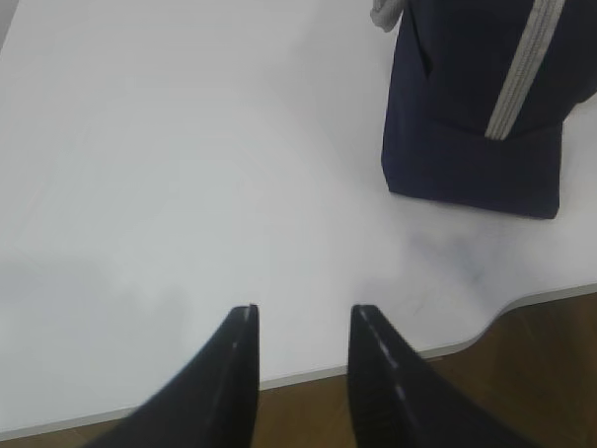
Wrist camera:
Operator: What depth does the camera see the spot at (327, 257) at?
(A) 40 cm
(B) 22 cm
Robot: A
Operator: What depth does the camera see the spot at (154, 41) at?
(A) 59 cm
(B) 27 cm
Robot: A
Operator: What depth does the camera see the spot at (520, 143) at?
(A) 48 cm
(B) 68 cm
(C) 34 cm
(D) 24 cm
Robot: C
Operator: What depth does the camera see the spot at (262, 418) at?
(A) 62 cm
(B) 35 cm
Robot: B
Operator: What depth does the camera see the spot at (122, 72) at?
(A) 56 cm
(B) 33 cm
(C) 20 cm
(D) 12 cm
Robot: A
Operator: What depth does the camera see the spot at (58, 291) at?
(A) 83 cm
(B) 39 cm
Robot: B
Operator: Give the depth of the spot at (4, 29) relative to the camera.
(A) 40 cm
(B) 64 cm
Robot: B
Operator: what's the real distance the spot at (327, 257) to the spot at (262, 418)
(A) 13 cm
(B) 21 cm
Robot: A
